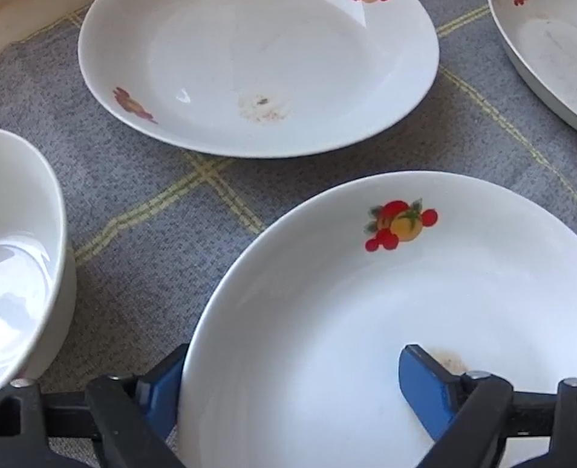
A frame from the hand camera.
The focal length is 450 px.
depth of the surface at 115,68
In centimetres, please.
19.7 centimetres
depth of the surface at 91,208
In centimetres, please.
18.5 centimetres
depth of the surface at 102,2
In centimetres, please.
20.2 centimetres
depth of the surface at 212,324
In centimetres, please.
13.0 centimetres
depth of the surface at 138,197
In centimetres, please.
19.1 centimetres
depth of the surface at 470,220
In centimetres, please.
15.8 centimetres
